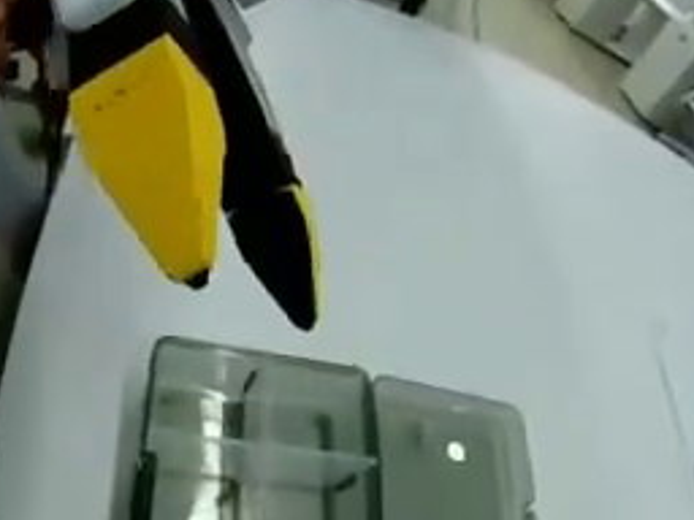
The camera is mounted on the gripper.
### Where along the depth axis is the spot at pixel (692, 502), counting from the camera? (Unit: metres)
About 0.437 m from the camera.

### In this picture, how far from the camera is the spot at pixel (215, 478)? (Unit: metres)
Around 0.281 m.

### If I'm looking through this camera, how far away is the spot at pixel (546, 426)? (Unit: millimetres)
That's 408 mm.

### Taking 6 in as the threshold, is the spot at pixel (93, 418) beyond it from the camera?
Yes.

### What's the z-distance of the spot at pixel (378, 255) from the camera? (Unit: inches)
Roughly 17.4 in from the viewpoint.

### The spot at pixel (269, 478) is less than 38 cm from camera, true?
Yes.

